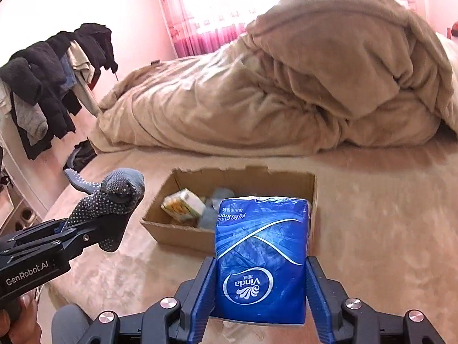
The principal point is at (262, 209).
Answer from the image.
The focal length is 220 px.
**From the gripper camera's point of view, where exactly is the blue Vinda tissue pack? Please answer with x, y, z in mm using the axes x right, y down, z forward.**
[2, 28, 111]

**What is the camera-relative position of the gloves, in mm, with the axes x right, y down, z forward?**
[-99, -4, 126]

